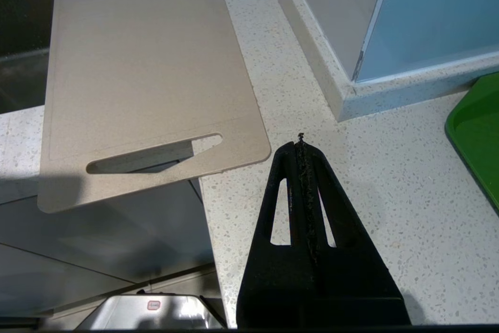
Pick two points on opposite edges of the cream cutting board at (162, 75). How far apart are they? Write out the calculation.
Actual size ≈ 24.5 cm
Opposite edges: (44, 105), (242, 56)
Size in pixels = √((242 - 44)² + (105 - 56)²) = 204 px
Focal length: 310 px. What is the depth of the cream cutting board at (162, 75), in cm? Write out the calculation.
Distance = focal length × actual size / size in pixels = 310 × 24.5 / 204 = 37.2 cm
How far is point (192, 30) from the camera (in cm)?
40.9
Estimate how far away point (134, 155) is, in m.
0.345
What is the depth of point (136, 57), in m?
0.385
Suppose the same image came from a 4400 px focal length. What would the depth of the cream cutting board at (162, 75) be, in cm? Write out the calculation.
Distance = focal length × actual size / size in pixels = 4400 × 24.5 / 204 = 528.4 cm
